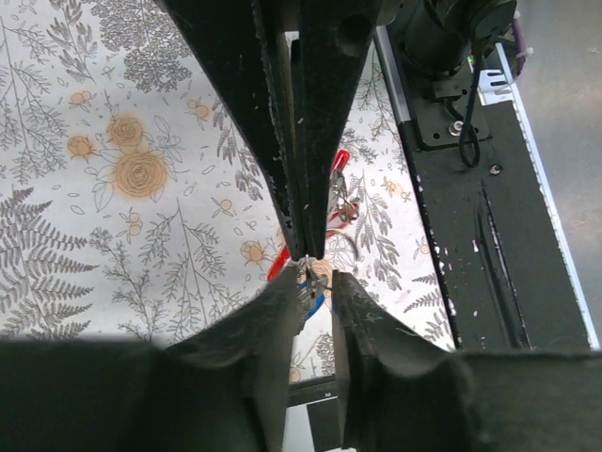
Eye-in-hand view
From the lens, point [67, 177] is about 344 millimeters away.
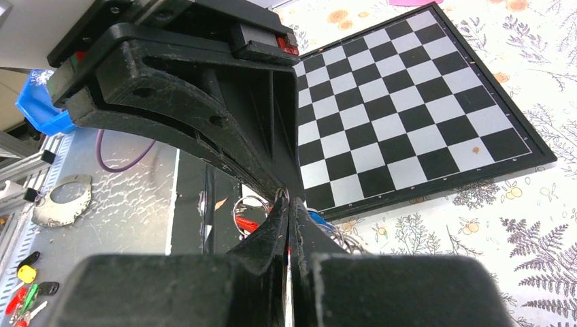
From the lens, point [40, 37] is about 101 millimeters away.
